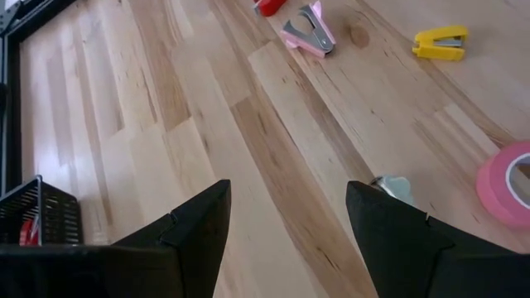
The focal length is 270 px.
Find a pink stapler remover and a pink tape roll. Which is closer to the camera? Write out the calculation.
Pink stapler remover: pixel (317, 42), depth ≈ 27.5 cm
Pink tape roll: pixel (503, 203), depth ≈ 17.2 cm
Comparison: 17.2 < 27.5
Closer: pink tape roll
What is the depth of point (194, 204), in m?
0.081
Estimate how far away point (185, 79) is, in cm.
33.4
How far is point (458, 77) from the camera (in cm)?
22.8
